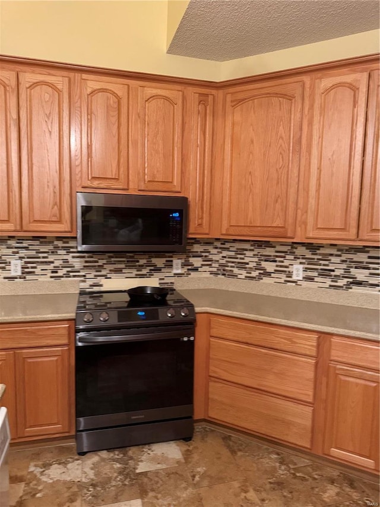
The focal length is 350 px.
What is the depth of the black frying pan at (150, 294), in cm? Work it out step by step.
Edge pixels: (127, 294), (168, 294)
True span ≈ 27.4 cm
Apparent span = 168 − 127 = 41 px
Distance from the camera = focal length × true span ÷ apparent span = 350 × 27.4 ÷ 41 = 233.9 cm
